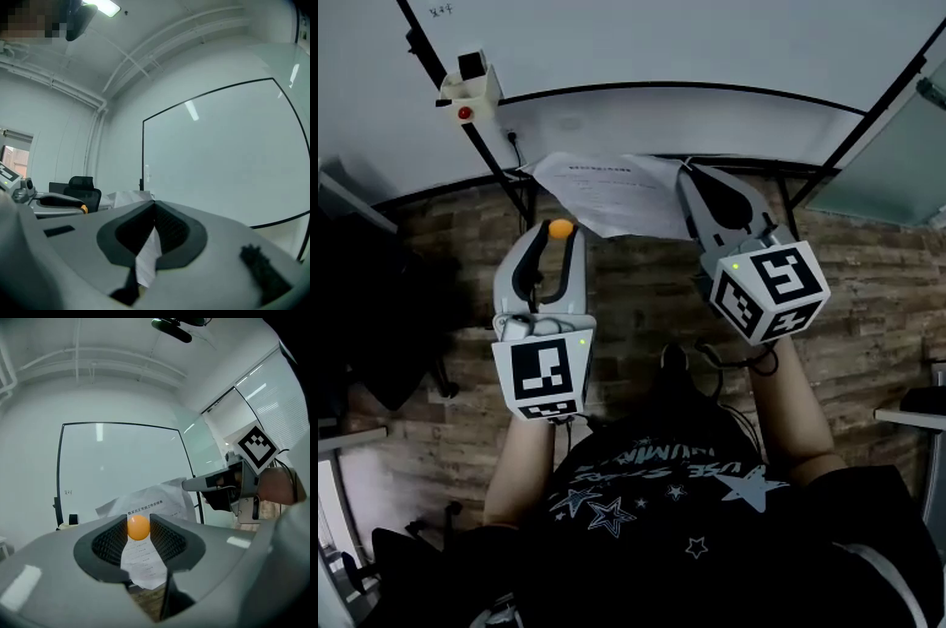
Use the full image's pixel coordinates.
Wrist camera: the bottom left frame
Of point [78, 467] and the magnet at [139, 527], the more remote from the camera is point [78, 467].
Of point [175, 390] and point [66, 406], the more remote from the camera is point [175, 390].
Of point [72, 479] and point [146, 481], the more remote from the camera is point [146, 481].
Of point [213, 479] and point [152, 409], the more remote from the camera is point [152, 409].
